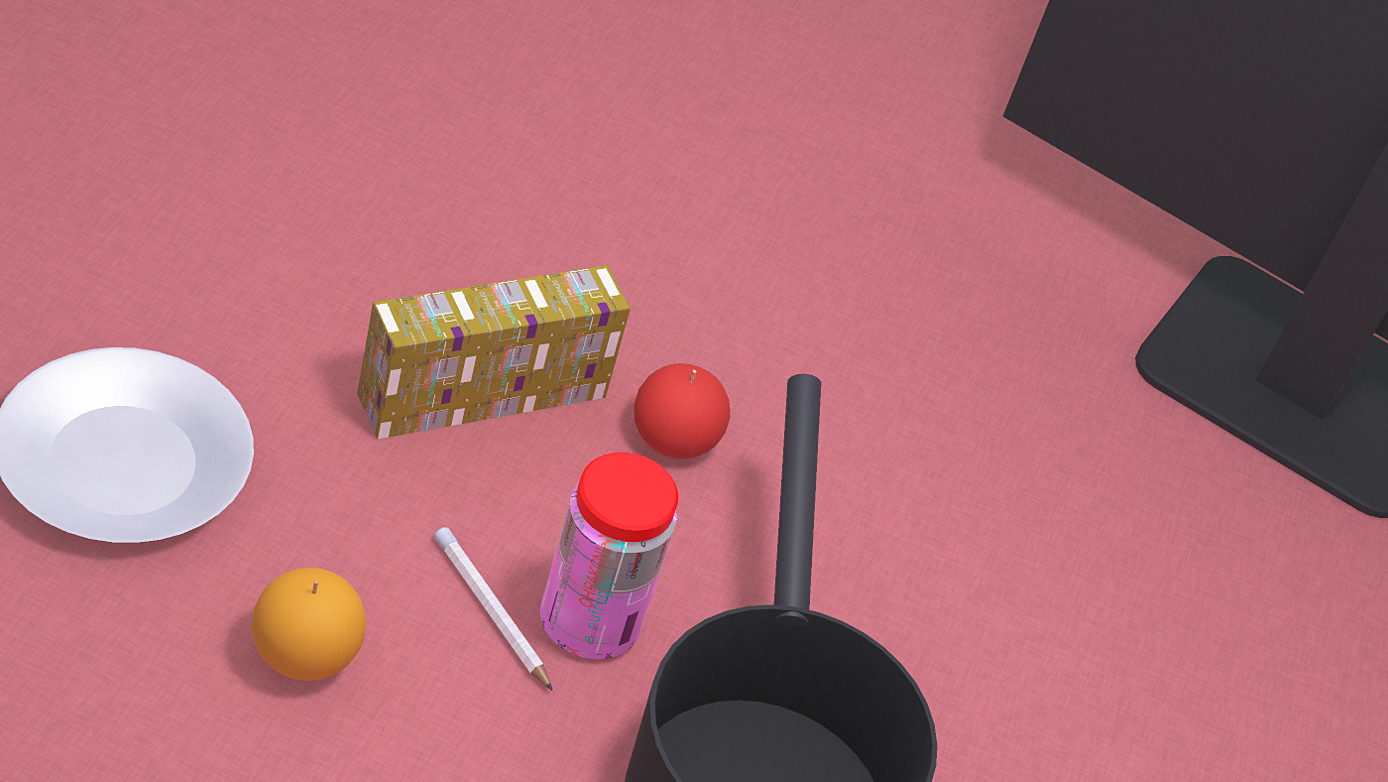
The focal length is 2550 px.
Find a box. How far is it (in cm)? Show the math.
Pixel: (491, 350)
Endpoints: (360, 372), (624, 330)
Span in the image = sqrt((624 - 360)**2 + (372 - 330)**2) = 267 px
Actual span ~ 17.5 cm
Depth = focal length * actual span / span in the image = 2550 * 17.5 / 267 = 167.1 cm
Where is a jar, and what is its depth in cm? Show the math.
Pixel: (609, 555)
Endpoints: (560, 539), (660, 572)
Span in the image = sqrt((660 - 560)**2 + (572 - 539)**2) = 105 px
Actual span ~ 6.3 cm
Depth = focal length * actual span / span in the image = 2550 * 6.3 / 105 = 153.0 cm
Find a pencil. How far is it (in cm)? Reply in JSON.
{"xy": [492, 605], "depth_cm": 158.2}
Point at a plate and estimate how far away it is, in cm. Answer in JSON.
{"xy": [124, 445], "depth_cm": 161.3}
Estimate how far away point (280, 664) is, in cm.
149.6
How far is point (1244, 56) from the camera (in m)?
1.752
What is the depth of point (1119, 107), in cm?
183.3
